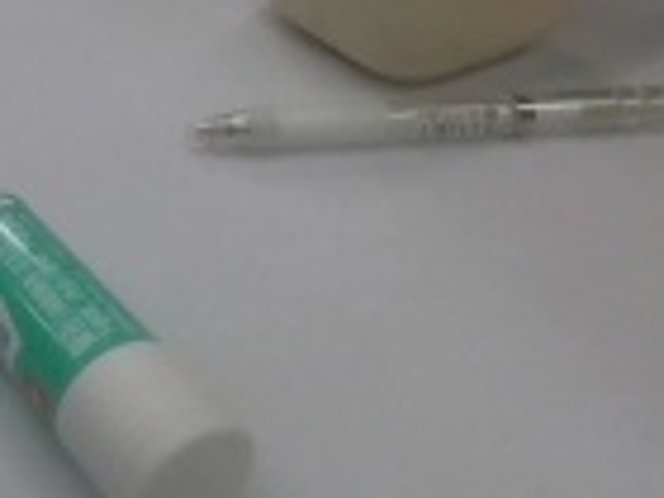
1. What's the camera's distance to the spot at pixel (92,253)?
Depth: 24 centimetres.
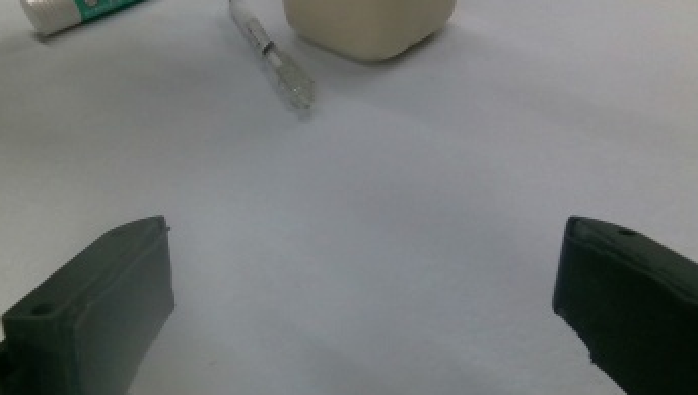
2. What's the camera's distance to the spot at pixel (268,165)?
Depth: 19 centimetres.
